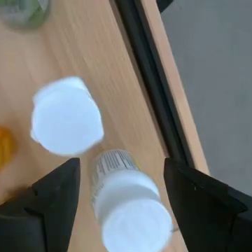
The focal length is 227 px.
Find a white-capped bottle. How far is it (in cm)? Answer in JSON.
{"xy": [129, 204], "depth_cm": 13.0}
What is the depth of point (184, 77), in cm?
103.0
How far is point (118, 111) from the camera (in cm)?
21.5
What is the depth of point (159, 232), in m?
0.14
